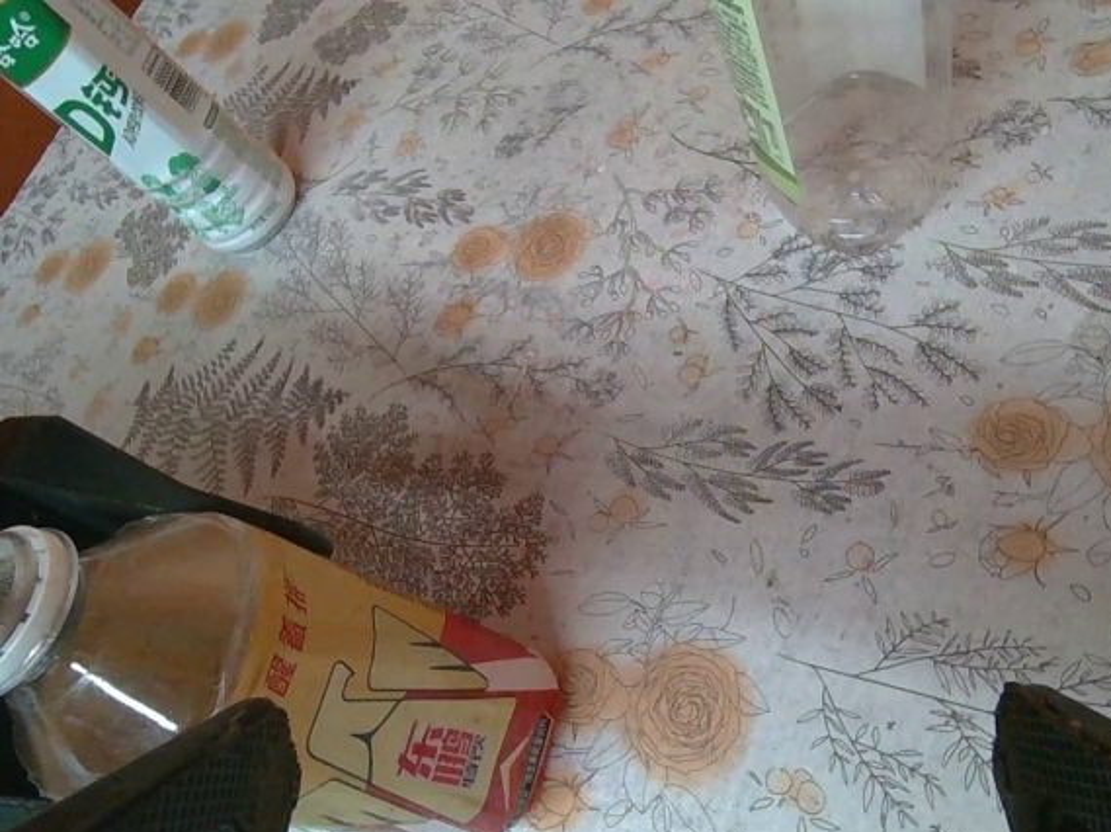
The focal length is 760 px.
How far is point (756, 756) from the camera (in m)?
0.241
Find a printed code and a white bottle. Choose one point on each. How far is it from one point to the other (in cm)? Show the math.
Printed code: at (170, 79), depth ~ 37.0 cm
White bottle: at (75, 57), depth ~ 33.5 cm
Difference across the image ~ 2.3 cm
Depth difference = 37.0 - 33.5 = 3.5 cm
Total distance = sqrt(difference across the image**2 + depth difference**2) = sqrt(2.3**2 + 3.5**2) = 4.2 cm
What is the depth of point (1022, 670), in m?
0.223
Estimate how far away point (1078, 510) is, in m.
0.234
